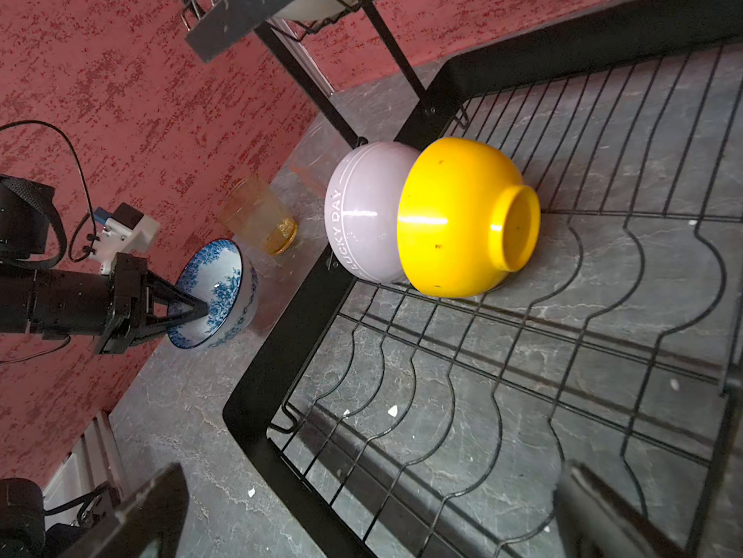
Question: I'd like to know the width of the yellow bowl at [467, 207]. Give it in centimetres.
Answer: 9.7 centimetres

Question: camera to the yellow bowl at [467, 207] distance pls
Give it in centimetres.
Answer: 22.9 centimetres

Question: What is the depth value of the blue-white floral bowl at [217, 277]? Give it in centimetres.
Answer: 44.6 centimetres

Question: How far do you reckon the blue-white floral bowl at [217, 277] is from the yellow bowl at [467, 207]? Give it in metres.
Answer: 0.324 metres

